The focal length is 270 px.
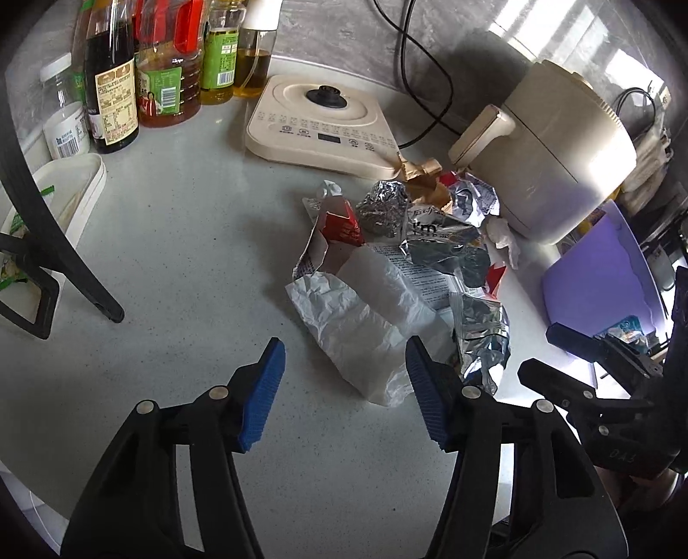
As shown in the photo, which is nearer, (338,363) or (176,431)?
(176,431)

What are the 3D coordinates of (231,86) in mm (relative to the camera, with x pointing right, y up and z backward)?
(-149, 252, -262)

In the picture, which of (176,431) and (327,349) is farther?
(327,349)

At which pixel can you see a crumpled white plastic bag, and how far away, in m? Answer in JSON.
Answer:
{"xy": [361, 318], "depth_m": 0.169}

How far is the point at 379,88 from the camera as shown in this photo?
0.350m

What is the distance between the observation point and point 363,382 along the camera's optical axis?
0.499 ft

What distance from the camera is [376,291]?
0.175 metres

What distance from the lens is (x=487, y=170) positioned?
0.332 meters

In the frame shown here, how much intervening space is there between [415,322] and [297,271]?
0.085 metres

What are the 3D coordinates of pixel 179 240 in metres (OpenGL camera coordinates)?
(-0.122, 0.026, -0.168)

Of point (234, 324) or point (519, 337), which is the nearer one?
point (234, 324)

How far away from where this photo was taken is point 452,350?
0.517 ft

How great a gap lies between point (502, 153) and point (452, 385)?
1.182 feet

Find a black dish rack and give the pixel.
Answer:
(47, 240)

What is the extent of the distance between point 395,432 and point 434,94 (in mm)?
489

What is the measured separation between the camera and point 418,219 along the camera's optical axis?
19.4 cm

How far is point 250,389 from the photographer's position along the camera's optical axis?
78 mm

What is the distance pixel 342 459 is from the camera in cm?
13.5

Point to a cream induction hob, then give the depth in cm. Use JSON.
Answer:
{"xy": [318, 120], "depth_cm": 25.9}

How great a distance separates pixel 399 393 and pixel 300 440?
0.216 feet

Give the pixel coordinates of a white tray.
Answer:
[72, 193]
